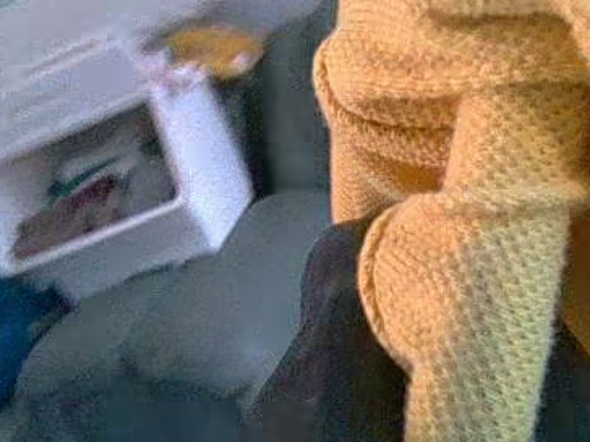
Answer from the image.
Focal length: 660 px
Question: which of the spot at pixel [352, 101] and the spot at pixel [85, 97] does the camera see from farther away
Answer: the spot at pixel [85, 97]

Question: Could you work out the distance between the cloth located at [577, 157] and the spot at pixel [352, 101]?
Answer: 2.9 centimeters

Question: Of the cloth located at [577, 157] and the spot at pixel [135, 203], which has the smaller depth?
Answer: the cloth located at [577, 157]

Question: Which one is less deep in the scene, the spot at pixel [34, 248] or the spot at pixel [474, 149]?
Answer: the spot at pixel [474, 149]

Question: Which is farther away in this picture, the spot at pixel [417, 36] or the spot at pixel [25, 240]?
Answer: the spot at pixel [25, 240]

